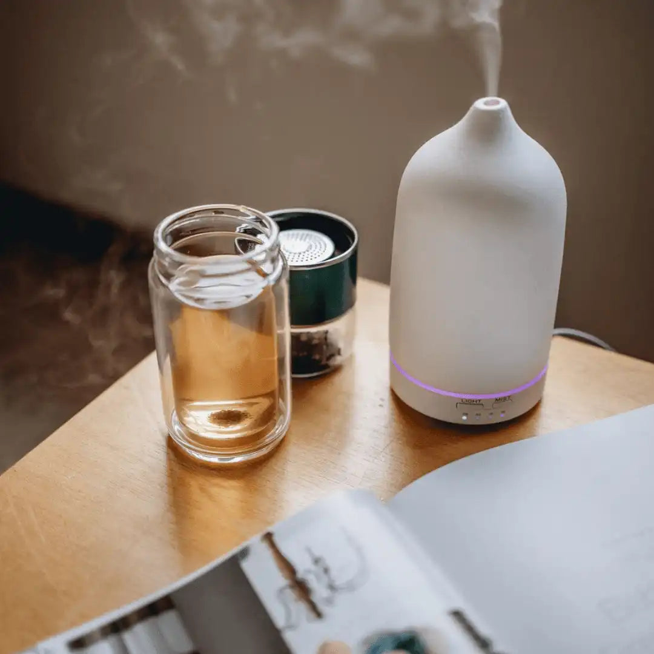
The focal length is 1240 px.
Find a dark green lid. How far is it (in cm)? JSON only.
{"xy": [318, 263], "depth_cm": 68.5}
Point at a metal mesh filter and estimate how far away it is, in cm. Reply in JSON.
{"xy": [305, 246], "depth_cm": 71.1}
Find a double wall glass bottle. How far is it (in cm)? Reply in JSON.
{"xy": [221, 330], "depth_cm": 66.2}
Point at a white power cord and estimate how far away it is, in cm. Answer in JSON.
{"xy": [582, 336], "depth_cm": 82.0}
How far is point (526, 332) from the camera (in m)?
0.653
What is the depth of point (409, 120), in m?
1.062
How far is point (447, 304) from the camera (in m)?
0.640
